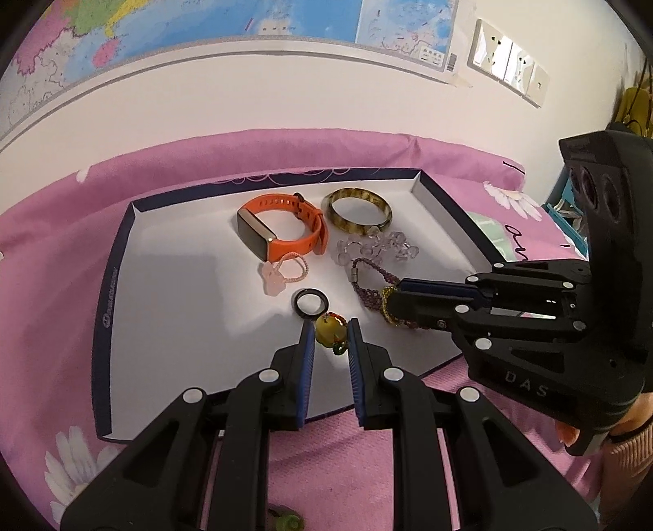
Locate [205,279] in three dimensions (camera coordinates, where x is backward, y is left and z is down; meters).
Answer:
(-0.159, 0.085, 0.011)

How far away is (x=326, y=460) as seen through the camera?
10.0 centimetres

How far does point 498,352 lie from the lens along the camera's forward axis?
7.6 cm

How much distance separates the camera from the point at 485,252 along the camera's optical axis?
196 millimetres

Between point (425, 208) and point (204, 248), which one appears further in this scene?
point (425, 208)

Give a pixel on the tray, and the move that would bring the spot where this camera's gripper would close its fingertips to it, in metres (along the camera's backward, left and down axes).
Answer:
[122, 261], offset (-0.008, 0.152, -0.036)

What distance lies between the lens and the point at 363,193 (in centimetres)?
24.2

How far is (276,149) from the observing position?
0.25 m

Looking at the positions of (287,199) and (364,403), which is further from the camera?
(287,199)

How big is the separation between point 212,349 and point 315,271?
88mm

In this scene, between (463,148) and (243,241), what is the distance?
37.1 centimetres

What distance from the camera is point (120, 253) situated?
5.40 inches

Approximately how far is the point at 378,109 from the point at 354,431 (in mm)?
331

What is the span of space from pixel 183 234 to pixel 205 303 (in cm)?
7.2

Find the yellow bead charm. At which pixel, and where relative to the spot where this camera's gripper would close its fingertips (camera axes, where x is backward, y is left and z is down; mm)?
(328, 330), offset (10, 0, -2)

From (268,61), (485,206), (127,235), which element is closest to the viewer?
(127,235)

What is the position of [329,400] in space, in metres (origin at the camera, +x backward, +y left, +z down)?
(-0.122, 0.000, 0.074)

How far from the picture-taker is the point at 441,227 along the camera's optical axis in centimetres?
24.0

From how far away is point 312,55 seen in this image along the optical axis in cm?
20.0
